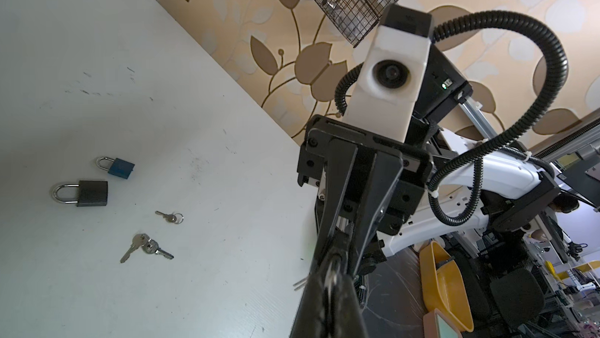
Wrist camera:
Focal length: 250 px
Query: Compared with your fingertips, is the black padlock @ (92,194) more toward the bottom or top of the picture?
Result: Top.
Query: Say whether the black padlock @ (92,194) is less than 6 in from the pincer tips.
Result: no
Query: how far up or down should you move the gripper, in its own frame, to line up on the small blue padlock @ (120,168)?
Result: Down by 99 mm.
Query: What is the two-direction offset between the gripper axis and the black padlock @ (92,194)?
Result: Left by 307 mm / down by 107 mm.
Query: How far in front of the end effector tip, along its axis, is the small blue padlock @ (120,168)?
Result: About 253 mm.
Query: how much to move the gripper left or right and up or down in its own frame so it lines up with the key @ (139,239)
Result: Left by 260 mm / down by 169 mm.
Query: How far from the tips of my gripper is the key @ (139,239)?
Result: roughly 365 mm
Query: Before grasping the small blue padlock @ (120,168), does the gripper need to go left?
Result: yes
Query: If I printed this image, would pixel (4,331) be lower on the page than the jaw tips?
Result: Yes.
